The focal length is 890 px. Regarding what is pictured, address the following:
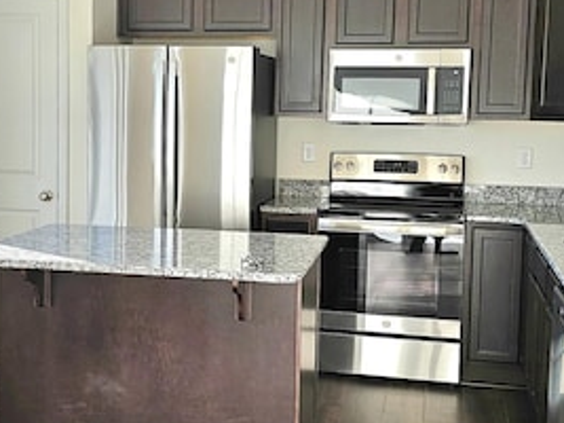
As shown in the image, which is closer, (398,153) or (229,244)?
(229,244)

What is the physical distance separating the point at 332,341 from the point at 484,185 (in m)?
1.33

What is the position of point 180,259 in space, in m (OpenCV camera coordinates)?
(-0.37, 0.17, 3.25)

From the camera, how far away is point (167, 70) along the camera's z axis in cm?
474

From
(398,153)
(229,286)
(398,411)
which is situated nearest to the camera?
(229,286)

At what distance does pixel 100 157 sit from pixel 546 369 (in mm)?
2525

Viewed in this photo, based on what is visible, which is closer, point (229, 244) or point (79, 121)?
point (229, 244)

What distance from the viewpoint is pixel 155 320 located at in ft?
11.3

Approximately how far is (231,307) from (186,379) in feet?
1.10

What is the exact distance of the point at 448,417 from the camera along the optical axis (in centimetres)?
444

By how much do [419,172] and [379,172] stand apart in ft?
0.76

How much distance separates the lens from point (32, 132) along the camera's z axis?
507 centimetres

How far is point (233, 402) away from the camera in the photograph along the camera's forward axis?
3.41m

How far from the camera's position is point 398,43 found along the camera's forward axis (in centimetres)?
507

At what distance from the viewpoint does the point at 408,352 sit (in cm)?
491

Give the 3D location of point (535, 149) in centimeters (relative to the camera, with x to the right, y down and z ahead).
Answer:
(146, -36, 533)

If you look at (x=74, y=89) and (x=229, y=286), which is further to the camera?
(x=74, y=89)

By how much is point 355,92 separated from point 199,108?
924mm

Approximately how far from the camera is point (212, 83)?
15.6 ft

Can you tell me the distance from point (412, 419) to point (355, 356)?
651 millimetres

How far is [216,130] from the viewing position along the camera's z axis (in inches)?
188

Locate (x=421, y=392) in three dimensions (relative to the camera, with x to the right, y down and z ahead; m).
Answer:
(0.73, 0.96, 4.84)

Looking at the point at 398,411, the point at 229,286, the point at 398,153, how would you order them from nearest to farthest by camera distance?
1. the point at 229,286
2. the point at 398,411
3. the point at 398,153
